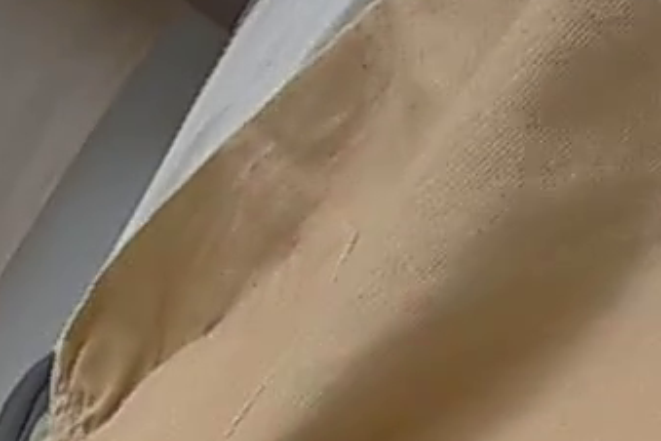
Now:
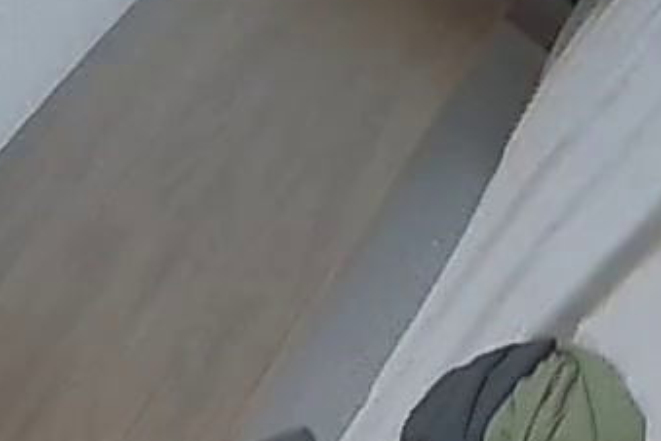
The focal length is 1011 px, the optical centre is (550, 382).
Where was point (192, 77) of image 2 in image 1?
out of view
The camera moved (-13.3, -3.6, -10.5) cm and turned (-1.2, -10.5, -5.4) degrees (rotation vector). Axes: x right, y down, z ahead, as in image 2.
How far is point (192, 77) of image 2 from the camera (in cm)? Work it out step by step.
In image 1: out of view, so can't triangulate
Depth ≈ 114.6 cm
